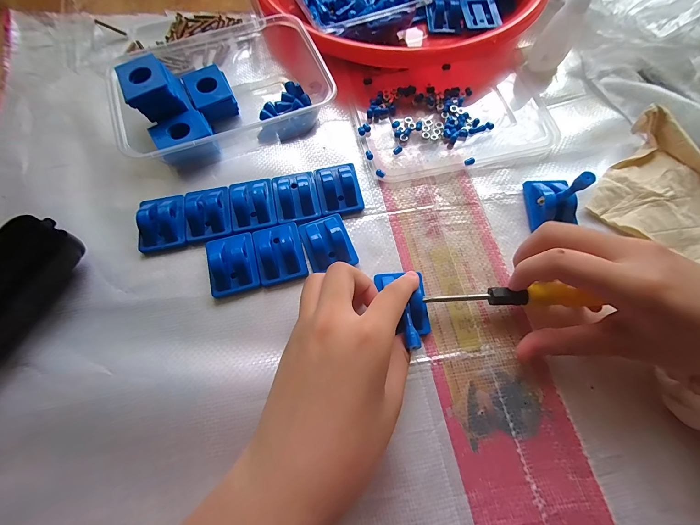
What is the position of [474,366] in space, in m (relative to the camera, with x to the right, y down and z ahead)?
(0.081, 0.068, 0.194)

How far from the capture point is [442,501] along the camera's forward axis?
16.8cm

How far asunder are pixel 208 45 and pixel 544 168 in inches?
13.58

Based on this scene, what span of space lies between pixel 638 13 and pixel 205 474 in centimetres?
47.5

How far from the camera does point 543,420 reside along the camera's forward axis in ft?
0.599

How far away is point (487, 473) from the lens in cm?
17.3

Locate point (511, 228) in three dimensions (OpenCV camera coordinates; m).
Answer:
(0.126, -0.026, 0.233)

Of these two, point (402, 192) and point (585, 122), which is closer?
point (402, 192)

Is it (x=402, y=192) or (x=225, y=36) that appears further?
(x=225, y=36)

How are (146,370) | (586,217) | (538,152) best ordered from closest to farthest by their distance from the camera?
(146,370), (586,217), (538,152)

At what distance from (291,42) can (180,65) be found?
0.117 metres

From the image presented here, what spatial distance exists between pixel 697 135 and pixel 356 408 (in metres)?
0.361

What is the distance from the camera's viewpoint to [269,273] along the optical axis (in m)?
0.212

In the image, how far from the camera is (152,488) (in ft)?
0.572

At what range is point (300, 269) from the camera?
21.5 centimetres

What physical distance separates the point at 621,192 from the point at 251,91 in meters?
0.334

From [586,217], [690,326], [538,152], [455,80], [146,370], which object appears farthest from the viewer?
[455,80]

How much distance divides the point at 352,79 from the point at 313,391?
28.2 cm

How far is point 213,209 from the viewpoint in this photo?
0.765 feet

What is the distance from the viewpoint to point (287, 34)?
27.1 cm

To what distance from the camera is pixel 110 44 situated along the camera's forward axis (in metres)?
0.311

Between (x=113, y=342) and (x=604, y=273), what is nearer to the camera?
(x=604, y=273)

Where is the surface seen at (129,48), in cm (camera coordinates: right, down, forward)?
(-22.6, -21.9, 30.5)
